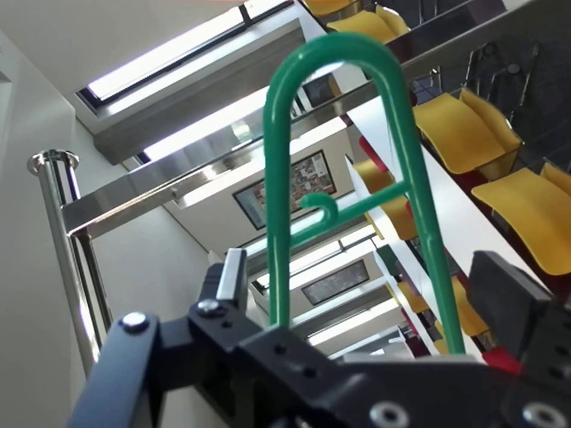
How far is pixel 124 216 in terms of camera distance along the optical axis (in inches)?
12.38

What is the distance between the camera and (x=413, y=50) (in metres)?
0.299

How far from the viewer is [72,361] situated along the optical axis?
5.131 feet

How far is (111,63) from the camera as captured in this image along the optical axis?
3506mm

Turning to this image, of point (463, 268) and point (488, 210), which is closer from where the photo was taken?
point (488, 210)

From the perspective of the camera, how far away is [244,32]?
3957mm

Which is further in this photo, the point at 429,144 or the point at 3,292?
the point at 429,144

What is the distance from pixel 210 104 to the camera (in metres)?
3.962

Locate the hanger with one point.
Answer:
[277,237]

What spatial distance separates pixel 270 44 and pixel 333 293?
395.5cm

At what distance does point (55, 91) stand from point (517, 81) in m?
2.747

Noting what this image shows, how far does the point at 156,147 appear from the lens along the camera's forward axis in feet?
14.459

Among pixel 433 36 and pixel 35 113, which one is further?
pixel 35 113

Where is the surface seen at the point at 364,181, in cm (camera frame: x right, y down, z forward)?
(73.4, -30.6, 379.0)

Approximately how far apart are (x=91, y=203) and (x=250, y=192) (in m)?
4.955

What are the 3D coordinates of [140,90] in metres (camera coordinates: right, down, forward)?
(-1.373, -1.176, 3.823)

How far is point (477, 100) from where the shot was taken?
2029mm

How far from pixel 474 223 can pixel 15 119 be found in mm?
2243
